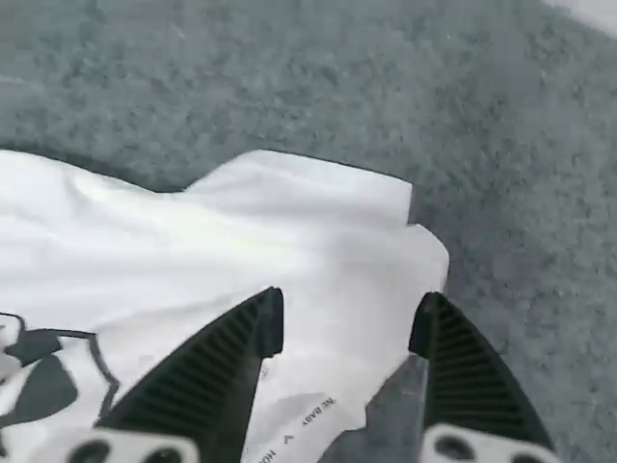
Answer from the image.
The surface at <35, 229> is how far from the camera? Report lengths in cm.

Approximately 20.3cm

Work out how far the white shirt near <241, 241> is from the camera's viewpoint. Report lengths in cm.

Approximately 22.0cm

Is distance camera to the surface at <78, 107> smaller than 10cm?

No

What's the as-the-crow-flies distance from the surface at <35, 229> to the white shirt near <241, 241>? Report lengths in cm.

Approximately 9.5cm

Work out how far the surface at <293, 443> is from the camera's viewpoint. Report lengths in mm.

Approximately 222mm

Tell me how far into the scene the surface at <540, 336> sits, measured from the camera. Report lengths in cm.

Approximately 24.9cm

